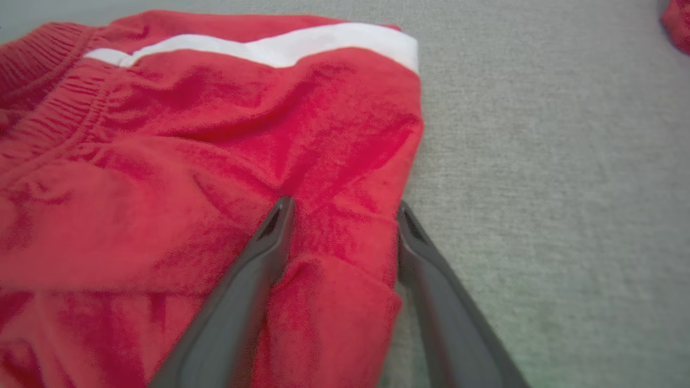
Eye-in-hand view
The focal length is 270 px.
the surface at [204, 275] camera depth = 8.1 centimeters
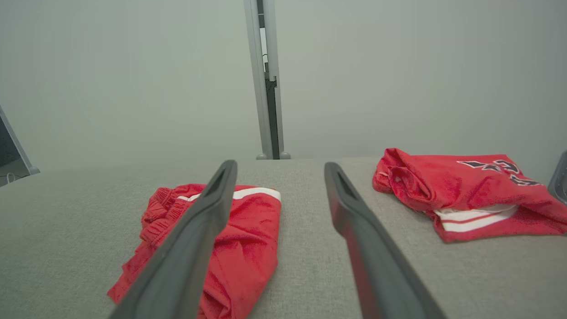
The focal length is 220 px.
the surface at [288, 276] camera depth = 21.7 centimeters
